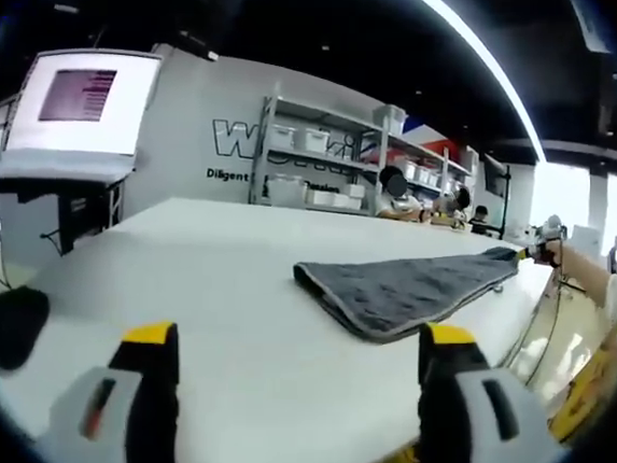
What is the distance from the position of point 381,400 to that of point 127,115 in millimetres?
521

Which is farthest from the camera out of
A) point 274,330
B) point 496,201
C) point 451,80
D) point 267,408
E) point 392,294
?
point 496,201

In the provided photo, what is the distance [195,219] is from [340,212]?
2.275 m

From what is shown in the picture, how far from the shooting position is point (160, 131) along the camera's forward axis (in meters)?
2.041

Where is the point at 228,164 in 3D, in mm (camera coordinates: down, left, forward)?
(-823, 984, 2581)

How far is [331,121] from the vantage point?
2.704 metres

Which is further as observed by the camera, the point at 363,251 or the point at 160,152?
the point at 160,152

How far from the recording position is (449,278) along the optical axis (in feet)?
1.102

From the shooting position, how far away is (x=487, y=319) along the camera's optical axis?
0.219 m

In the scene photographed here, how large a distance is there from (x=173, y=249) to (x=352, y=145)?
3.285 metres

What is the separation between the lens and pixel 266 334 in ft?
0.598

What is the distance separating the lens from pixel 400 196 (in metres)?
1.921

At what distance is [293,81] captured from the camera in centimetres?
264.0

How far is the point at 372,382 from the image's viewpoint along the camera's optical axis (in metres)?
0.135

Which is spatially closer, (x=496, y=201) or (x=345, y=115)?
(x=345, y=115)

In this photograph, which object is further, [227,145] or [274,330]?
[227,145]

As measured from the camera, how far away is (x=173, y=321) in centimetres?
16.6

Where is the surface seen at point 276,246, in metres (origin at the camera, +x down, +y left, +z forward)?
(0.031, 0.068, 0.475)

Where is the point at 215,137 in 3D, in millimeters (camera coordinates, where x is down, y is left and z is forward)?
(-1136, 1129, 2416)

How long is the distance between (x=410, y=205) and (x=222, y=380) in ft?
6.222

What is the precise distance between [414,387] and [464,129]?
535.8 centimetres

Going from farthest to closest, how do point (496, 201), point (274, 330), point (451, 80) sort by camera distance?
point (496, 201)
point (451, 80)
point (274, 330)

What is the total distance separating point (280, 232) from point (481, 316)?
522 mm
